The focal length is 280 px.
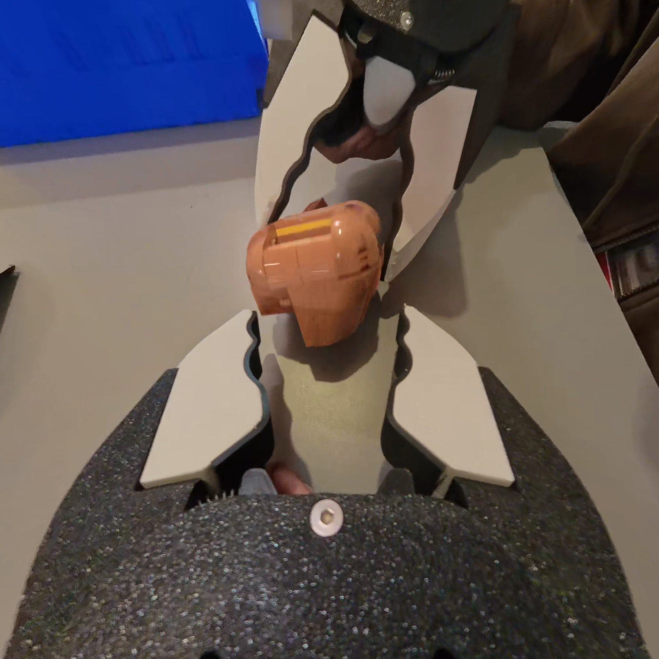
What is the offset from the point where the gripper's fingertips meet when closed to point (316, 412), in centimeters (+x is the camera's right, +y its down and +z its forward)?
(-0.6, 5.6, 1.1)

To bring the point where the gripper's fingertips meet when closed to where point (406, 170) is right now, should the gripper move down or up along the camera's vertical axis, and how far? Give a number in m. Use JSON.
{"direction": "up", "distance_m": 0.073}

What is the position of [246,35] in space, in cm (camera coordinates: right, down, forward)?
(-6.7, -23.7, 22.3)

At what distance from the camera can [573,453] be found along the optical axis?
14.4cm

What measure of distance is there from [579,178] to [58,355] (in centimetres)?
40.7

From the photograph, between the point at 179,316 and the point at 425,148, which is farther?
the point at 179,316

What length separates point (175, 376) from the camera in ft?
0.283

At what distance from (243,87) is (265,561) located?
1.127 ft

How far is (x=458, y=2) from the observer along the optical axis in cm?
11.3

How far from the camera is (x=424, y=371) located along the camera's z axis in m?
0.088

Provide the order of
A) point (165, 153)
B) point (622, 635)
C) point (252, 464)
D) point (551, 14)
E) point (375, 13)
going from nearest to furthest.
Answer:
point (622, 635) < point (252, 464) < point (375, 13) < point (551, 14) < point (165, 153)

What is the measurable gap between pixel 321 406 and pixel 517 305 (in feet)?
0.472

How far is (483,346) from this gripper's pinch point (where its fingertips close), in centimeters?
10.2

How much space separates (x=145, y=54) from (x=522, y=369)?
0.364 meters

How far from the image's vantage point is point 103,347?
174 millimetres

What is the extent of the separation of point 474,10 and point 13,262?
1.044 ft

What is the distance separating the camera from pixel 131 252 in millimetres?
208

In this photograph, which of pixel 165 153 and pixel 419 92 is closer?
pixel 419 92

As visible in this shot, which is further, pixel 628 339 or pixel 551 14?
pixel 551 14

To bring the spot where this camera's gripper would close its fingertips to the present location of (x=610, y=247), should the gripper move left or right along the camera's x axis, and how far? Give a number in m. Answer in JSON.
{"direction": "right", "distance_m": 0.201}

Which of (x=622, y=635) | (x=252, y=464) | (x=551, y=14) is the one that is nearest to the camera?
(x=622, y=635)

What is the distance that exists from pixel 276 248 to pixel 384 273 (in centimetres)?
6.4

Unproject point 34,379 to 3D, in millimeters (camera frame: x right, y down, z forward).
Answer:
(-177, 30, 165)

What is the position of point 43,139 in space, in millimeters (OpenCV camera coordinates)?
(-277, -184, 267)

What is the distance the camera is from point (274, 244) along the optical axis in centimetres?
12.1

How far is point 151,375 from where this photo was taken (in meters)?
0.166

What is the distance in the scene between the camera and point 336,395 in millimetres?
159
